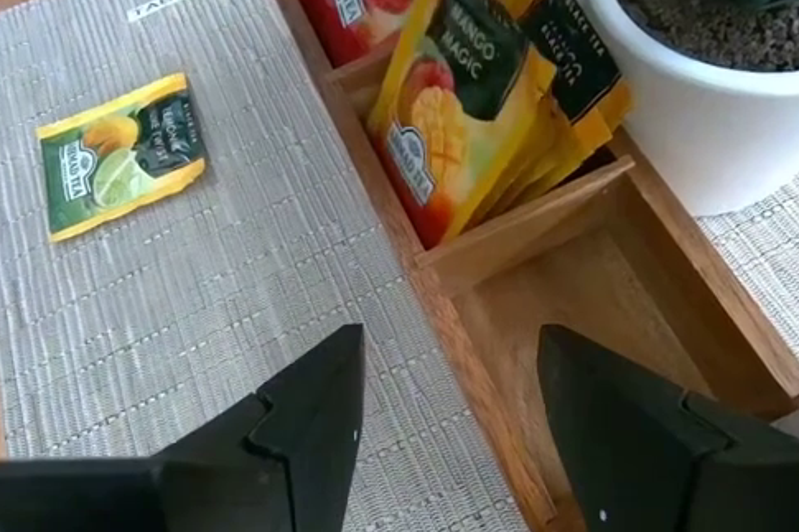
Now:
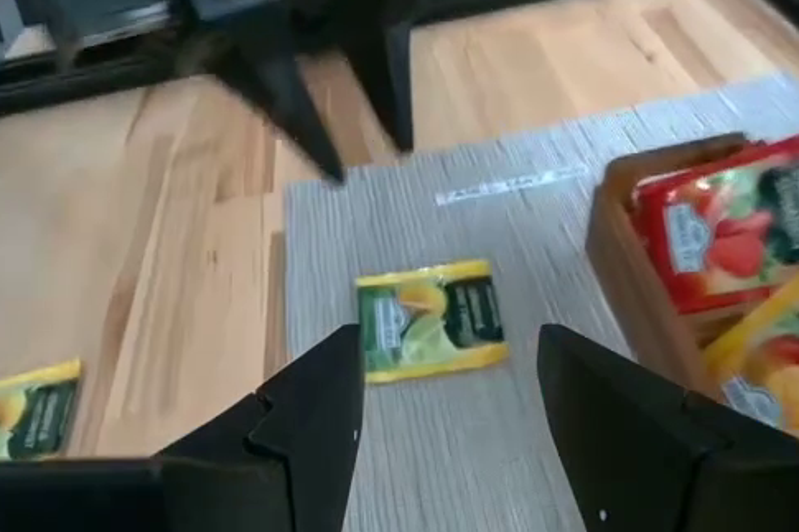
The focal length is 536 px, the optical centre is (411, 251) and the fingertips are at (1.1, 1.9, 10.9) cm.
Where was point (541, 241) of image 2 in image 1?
[244, 36]
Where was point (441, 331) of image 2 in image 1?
[134, 163]
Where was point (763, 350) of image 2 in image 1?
[407, 82]
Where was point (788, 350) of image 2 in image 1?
[420, 74]
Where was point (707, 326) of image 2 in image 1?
[365, 74]
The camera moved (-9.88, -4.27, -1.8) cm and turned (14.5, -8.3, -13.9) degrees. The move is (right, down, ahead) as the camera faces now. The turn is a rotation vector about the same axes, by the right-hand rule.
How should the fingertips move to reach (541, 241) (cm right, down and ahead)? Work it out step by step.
Same point in image 1: (244, 36)
Lens distortion: small
Corrected for the turn = (244, 36) rotated by (-14.5, 8.3, 13.9) degrees = (369, 163)
Disparity in x = 369 - 541 = -172 px
Pixels from centre = 369 - 411 = -42 px
Depth = (focal length * move right - pixels from centre * move ahead) / disparity = (536 * (-9.88) - (-42) * (-1.8)) / (-172) = (-5295.68 - 75.6) / (-172) = -5371.28 / (-172) = 31.2 cm
Right of the camera = (x - centre x) * depth / focal length = (541 - 411) * 31.2 / 536 = 7.6 cm
Down from the camera = (y - centre y) * depth / focal length = (241 - 251) * 31.2 / 536 = -0.6 cm
From the fingertips = (right, down, depth) - fingertips = (7.6, -0.6, 31.2) - (1.1, 1.9, 10.9) = (6.5, -2.5, 20.3) cm
Between the fingers? no
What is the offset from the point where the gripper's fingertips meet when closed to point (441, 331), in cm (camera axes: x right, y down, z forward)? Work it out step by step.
Same point in image 1: (134, 163)
Lens distortion: small
Corrected for the turn = (134, 163) rotated by (-14.5, 8.3, 13.9) degrees = (241, 250)
Disparity in x = 241 - 441 = -200 px
Pixels from centre = 241 - 411 = -170 px
Depth = (focal length * move right - pixels from centre * move ahead) / disparity = (536 * (-9.88) - (-170) * (-1.8)) / (-200) = (-5295.68 - 306) / (-200) = -5601.68 / (-200) = 28.0 cm
Right of the camera = (x - centre x) * depth / focal length = (441 - 411) * 28.0 / 536 = 1.6 cm
Down from the camera = (y - centre y) * depth / focal length = (331 - 251) * 28.0 / 536 = 4.2 cm
From the fingertips = (right, down, depth) - fingertips = (1.6, 4.2, 28.0) - (1.1, 1.9, 10.9) = (0.5, 2.3, 17.1) cm
Between the fingers? no
